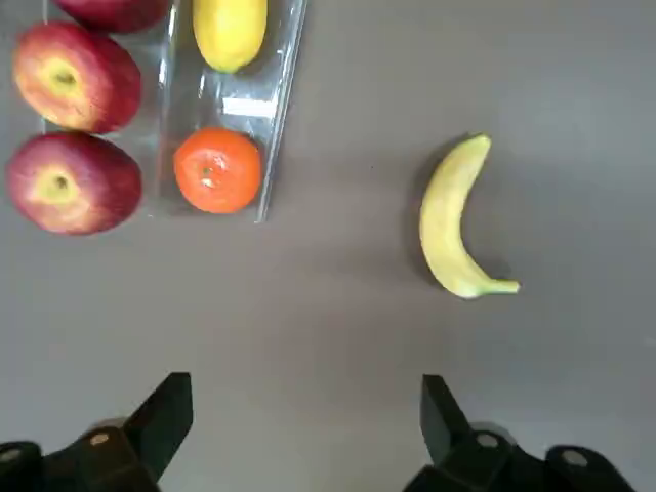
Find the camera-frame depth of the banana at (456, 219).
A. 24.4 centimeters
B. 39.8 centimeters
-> B.
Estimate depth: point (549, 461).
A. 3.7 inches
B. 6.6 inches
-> A.
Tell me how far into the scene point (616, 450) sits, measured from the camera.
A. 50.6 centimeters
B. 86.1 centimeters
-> A.
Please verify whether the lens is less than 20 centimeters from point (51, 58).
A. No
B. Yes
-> A.
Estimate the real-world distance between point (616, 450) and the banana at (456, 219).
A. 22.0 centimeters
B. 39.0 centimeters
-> B.
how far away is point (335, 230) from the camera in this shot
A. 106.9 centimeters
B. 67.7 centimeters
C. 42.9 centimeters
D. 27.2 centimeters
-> C.
